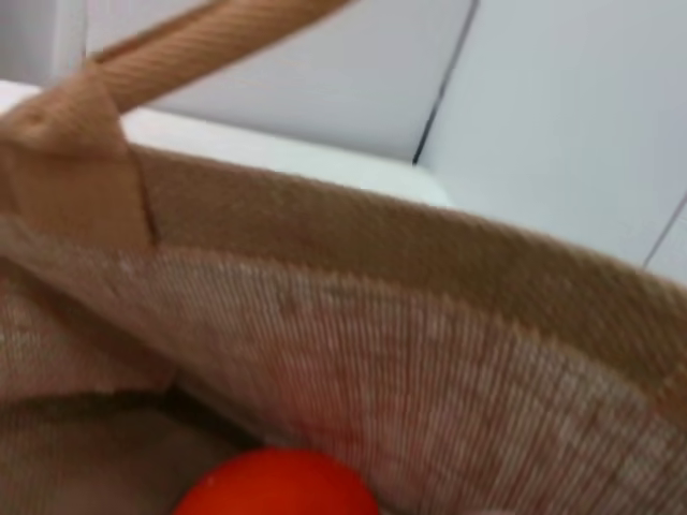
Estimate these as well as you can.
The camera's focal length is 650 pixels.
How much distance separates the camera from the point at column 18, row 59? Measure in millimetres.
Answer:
735 millimetres
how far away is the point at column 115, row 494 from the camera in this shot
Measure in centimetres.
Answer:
27.3 centimetres
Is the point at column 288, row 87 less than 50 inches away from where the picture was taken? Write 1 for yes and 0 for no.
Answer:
1
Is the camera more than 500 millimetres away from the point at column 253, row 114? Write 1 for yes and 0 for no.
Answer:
1
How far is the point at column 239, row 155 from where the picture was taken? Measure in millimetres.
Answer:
670 millimetres
